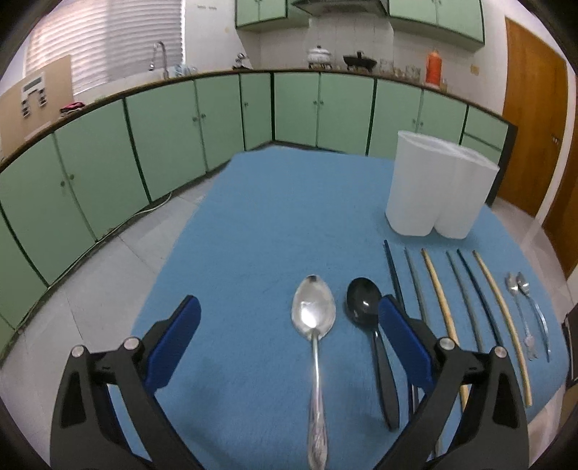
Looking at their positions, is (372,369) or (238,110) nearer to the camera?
(372,369)

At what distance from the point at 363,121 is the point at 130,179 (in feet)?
5.67

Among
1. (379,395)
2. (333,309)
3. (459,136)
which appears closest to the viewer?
(379,395)

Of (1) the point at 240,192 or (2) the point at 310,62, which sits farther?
(2) the point at 310,62

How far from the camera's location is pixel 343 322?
183 mm

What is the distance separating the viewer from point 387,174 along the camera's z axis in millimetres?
417

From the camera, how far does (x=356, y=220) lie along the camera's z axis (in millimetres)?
295

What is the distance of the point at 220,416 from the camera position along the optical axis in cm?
11.9

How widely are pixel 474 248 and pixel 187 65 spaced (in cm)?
225.7

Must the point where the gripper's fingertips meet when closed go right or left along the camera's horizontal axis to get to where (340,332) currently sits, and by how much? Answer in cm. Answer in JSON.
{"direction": "right", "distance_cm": 4.3}

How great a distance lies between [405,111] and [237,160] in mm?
1531

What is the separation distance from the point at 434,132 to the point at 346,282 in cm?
171.0

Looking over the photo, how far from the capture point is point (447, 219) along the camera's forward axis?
0.26 metres

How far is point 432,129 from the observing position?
1281mm

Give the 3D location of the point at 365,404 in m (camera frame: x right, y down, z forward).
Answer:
(0.056, 0.125, 0.126)

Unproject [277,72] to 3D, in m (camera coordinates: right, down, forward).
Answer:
(-0.122, -1.510, 1.618)

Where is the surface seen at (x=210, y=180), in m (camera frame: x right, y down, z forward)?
(-0.583, -0.424, 1.515)

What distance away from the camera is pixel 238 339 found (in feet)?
0.56

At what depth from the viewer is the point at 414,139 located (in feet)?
0.77

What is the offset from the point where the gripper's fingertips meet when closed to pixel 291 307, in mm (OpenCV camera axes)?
(1, 28, 65)

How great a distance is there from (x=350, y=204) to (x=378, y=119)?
157.9 cm

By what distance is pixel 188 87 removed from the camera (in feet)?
3.43

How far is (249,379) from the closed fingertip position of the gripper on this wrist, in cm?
8.2

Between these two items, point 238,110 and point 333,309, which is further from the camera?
point 238,110

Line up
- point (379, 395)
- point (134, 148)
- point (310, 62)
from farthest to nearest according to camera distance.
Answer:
point (310, 62) → point (134, 148) → point (379, 395)

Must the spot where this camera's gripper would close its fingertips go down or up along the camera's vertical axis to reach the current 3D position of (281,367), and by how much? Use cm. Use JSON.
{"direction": "down", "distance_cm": 6.6}

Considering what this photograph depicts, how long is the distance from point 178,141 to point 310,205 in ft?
4.18
